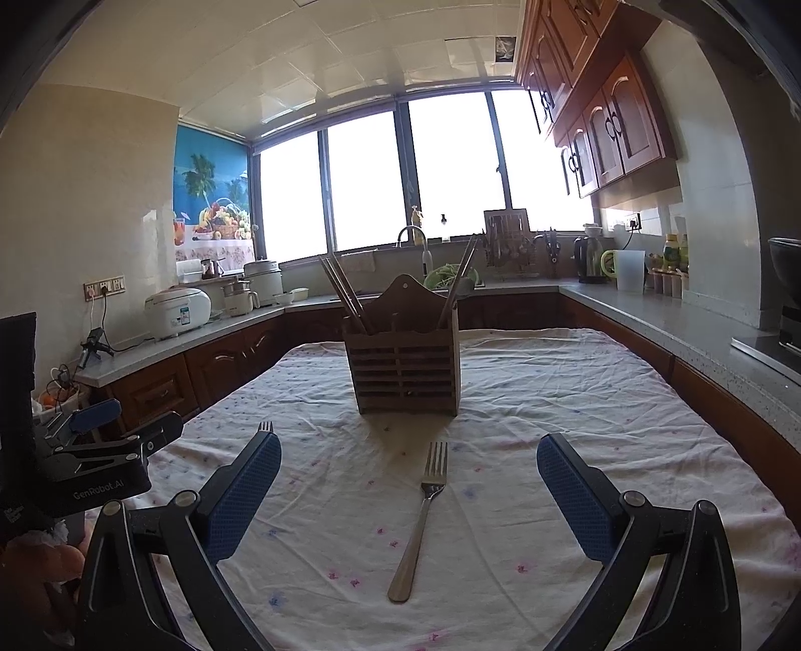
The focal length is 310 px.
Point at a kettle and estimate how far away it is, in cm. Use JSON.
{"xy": [588, 258], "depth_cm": 124.3}
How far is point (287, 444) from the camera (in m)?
0.36
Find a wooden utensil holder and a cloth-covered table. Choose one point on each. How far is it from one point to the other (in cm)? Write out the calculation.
Wooden utensil holder: at (406, 368), depth ≈ 40.2 cm
Cloth-covered table: at (551, 381), depth ≈ 45.1 cm
Gap across the image ≈ 23.2 cm
Depth gap = 45.1 − 40.2 = 4.9 cm
Distance = √(gap across the image² + depth gap²) = √(23.2² + 4.9²) = 23.7 cm
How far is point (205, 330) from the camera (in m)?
1.19
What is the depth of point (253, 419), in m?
0.43
